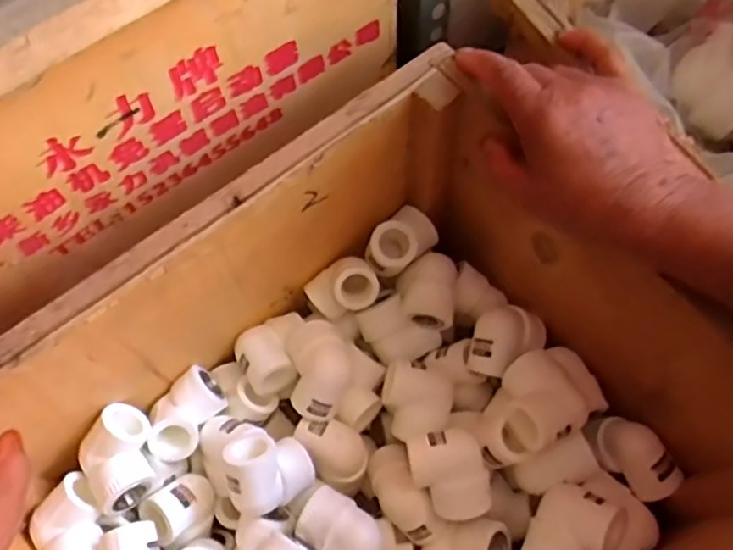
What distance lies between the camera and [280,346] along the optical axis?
50.7 centimetres

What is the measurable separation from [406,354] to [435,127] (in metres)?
0.19

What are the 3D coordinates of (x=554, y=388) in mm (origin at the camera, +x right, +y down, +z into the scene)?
(126, 77, 445)

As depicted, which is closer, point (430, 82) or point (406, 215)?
point (430, 82)

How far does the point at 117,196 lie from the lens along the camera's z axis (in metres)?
0.41

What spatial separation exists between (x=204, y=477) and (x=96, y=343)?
161mm

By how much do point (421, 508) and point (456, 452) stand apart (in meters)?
0.05

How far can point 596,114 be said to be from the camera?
0.35 metres

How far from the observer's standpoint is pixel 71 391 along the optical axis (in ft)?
1.34

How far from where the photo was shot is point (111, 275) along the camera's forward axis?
0.36m

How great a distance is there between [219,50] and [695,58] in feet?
1.06

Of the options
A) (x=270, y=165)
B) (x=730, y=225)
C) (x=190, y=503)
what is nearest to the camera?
(x=730, y=225)

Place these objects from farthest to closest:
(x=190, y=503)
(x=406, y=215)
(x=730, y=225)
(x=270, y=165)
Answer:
(x=406, y=215), (x=190, y=503), (x=270, y=165), (x=730, y=225)

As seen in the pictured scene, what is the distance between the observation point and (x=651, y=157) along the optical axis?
34.4 cm

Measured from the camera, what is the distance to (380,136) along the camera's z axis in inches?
16.50

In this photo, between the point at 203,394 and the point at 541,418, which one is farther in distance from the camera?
the point at 203,394

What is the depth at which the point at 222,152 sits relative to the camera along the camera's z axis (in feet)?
1.46

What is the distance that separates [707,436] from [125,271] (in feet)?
1.21

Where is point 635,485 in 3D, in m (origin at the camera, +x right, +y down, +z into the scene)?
(0.189, 0.148, 0.465)

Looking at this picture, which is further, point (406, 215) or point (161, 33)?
point (406, 215)

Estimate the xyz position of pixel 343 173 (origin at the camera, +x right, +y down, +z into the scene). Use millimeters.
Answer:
(-15, -66, 428)

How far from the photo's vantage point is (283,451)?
45.7cm

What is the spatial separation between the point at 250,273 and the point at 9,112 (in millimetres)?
189
